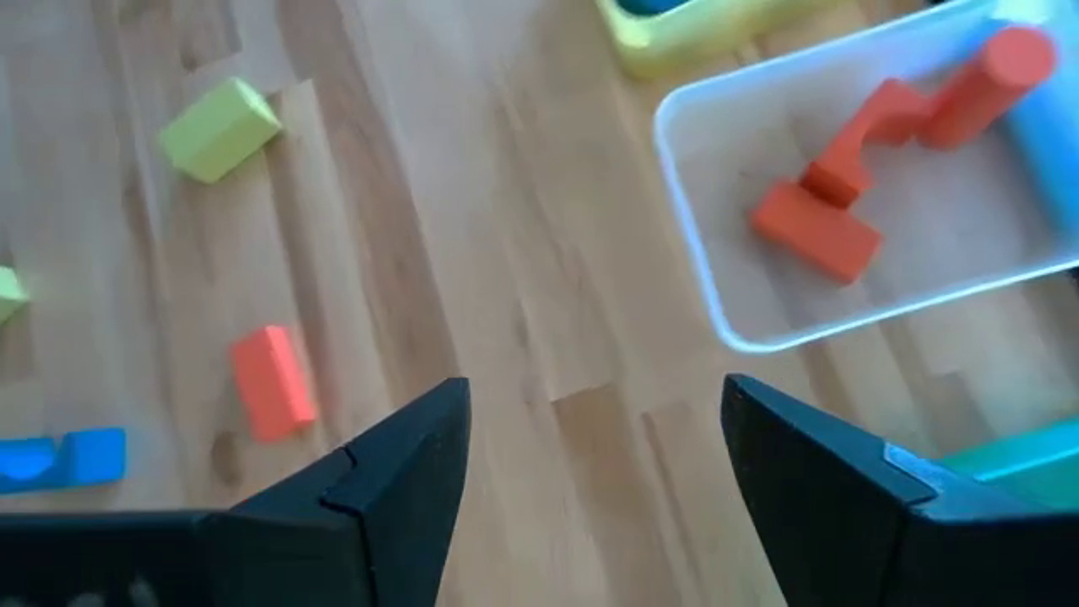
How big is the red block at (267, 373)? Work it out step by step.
Physical size ≈ 6.3 cm
Edges: (253, 332), (289, 434)
Size in the image = √((289 - 253)² + (434 - 332)²) = 108 px
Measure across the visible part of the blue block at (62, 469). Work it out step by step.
Physical size ≈ 2.4 cm
Edges: (60, 445), (65, 488)
Size in the image = √((65 - 60)² + (488 - 445)²) = 43 px
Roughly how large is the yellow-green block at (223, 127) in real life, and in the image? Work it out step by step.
Physical size ≈ 6.7 cm
Edges: (174, 166), (262, 98)
Size in the image = √((262 - 174)² + (166 - 98)²) = 111 px
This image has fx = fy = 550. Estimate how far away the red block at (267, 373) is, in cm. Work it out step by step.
Depth = focal length × physical size / size in the image = 550 × 6.3 / 108 = 32.1 cm
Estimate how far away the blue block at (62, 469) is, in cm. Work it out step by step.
Depth = focal length × physical size / size in the image = 550 × 2.4 / 43 = 30.7 cm
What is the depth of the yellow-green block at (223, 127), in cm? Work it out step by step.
Depth = focal length × physical size / size in the image = 550 × 6.7 / 111 = 33.2 cm
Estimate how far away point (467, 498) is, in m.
0.303
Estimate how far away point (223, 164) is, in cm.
34.6
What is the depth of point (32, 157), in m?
0.376
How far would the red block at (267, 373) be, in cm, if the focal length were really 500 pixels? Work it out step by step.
Depth = focal length × physical size / size in the image = 500 × 6.3 / 108 = 29.2 cm
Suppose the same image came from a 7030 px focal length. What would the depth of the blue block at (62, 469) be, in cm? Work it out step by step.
Depth = focal length × physical size / size in the image = 7030 × 2.4 / 43 = 392.4 cm
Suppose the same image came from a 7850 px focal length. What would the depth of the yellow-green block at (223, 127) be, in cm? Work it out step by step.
Depth = focal length × physical size / size in the image = 7850 × 6.7 / 111 = 473.8 cm
